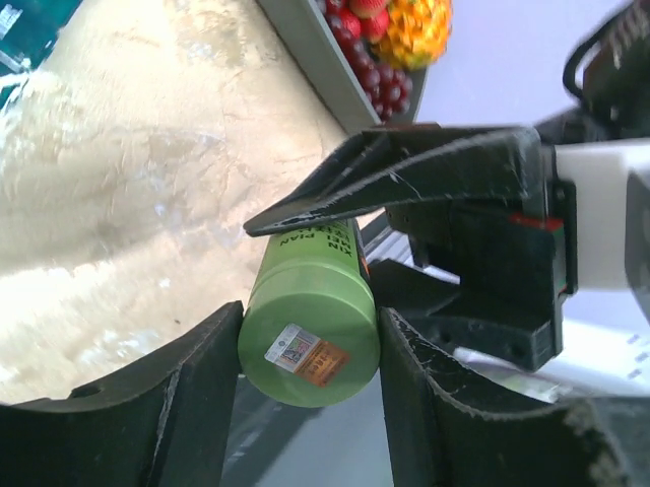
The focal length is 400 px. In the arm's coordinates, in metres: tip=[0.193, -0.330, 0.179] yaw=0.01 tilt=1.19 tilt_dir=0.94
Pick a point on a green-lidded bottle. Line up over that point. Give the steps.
Green-lidded bottle: pixel (308, 337)
Where the gripper would land: (85, 286)
Error right in the image ≈ -0.013 m, after correcting for the viewing angle (in raw pixels, the point is right of the landing spot)
Error up in the image ≈ -0.006 m
Image right, in the arm's axes = (cos(yaw), sin(yaw)) = (cos(0.01), sin(0.01)) = (1.000, 0.010)
Image up, in the arm's axes = (-sin(yaw), cos(yaw)) = (-0.010, 1.000)
Move = error right · image right + error up · image up = -0.013 · (1.000, 0.010) + (-0.006) · (-0.010, 1.000) = (-0.013, -0.006) m
Target = tip + move = (0.193, -0.330) + (-0.013, -0.006) = (0.180, -0.336) m
Length of the move = √((-0.013)² + (-0.006)²) = 0.014 m
Lined up before moving (within 0.02 m)? 0.014 < 0.02, so yes
